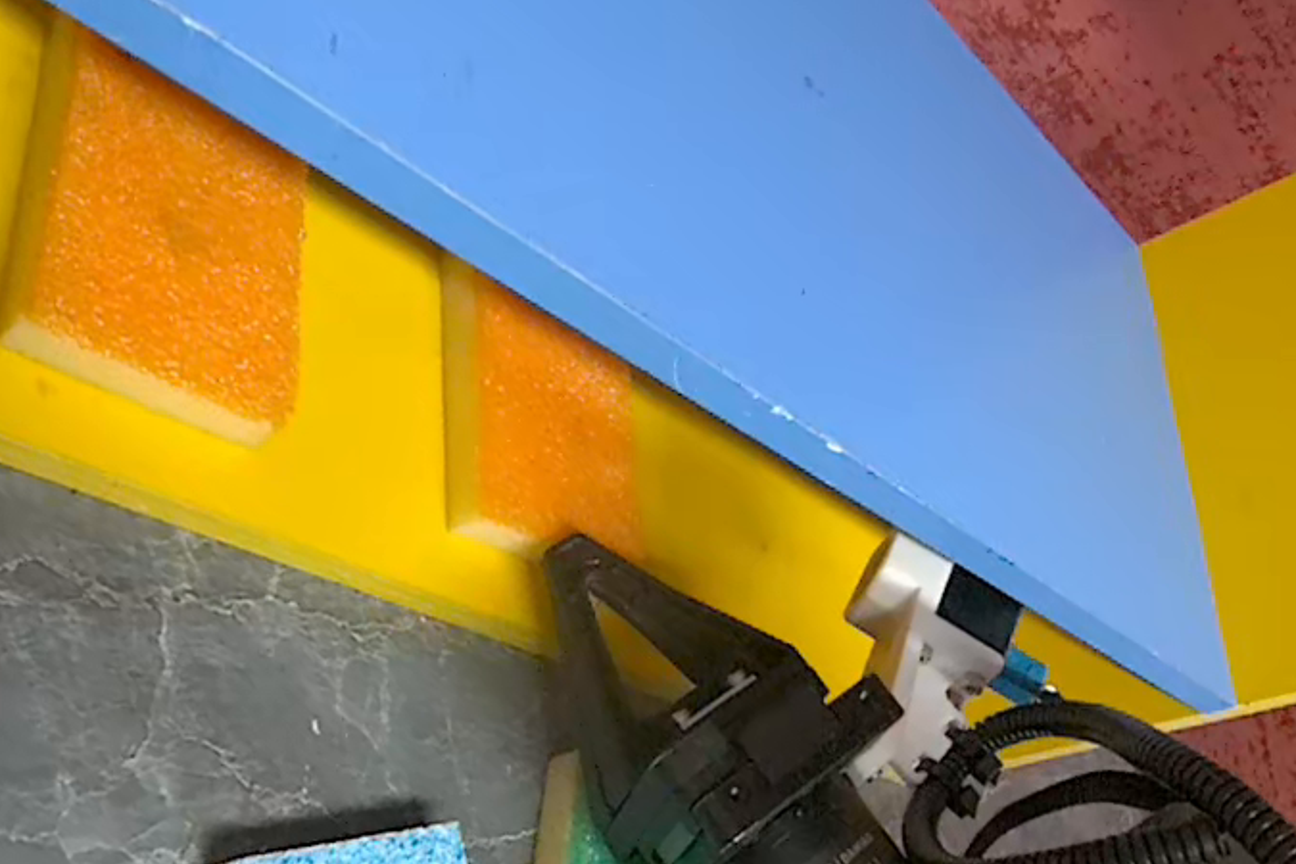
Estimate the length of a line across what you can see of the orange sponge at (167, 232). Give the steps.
Real span ≈ 6.9 cm
Edges: (20, 206), (299, 257)
Span in the image = √((299 − 20)² + (257 − 206)²) = 284 px
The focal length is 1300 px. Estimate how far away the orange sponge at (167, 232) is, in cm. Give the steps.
Distance from the camera = focal length × real span / span in the image = 1300 × 6.9 / 284 = 31.6 cm
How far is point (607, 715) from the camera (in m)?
0.365
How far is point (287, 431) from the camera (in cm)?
35.7
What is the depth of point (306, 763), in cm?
34.7
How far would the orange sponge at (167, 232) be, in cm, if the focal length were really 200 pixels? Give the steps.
Distance from the camera = focal length × real span / span in the image = 200 × 6.9 / 284 = 4.9 cm
